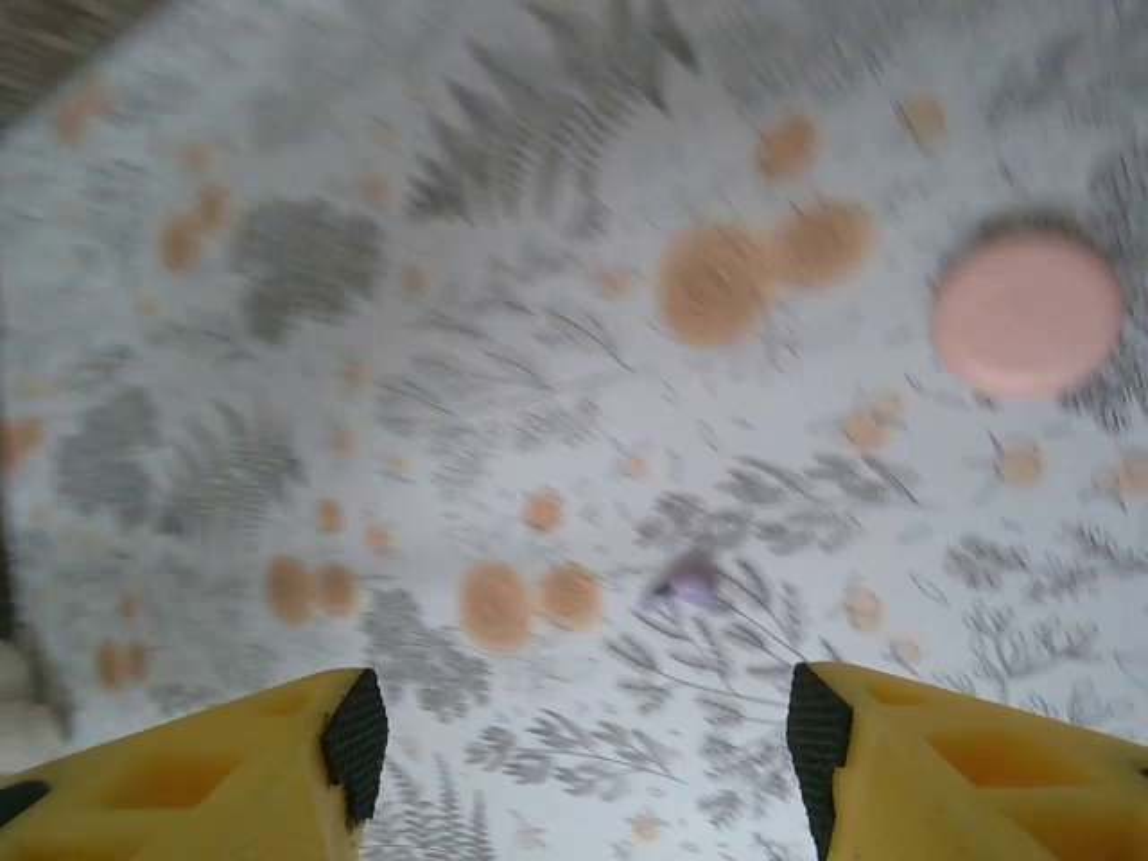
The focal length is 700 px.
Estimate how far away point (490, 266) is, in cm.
32.3
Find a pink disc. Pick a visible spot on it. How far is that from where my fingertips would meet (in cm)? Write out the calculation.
Where the fingertips would meet: pixel (588, 696), depth ≈ 9.3 cm
Pink disc: pixel (1030, 309), depth ≈ 20.0 cm
Ahead = object depth - fingertip depth = 20.0 - 9.3 = 10.7 cm
Right of the fingertips ≈ 12.9 cm
Down from the fingertips ≈ -7.0 cm
Straight-line distance = sqrt(ahead^2 + right^2 + down^2) = sqrt(10.7^2 + 12.9^2 + (-7.0)^2) = 18.2 cm
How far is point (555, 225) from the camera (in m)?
0.305
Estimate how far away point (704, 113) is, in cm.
27.0
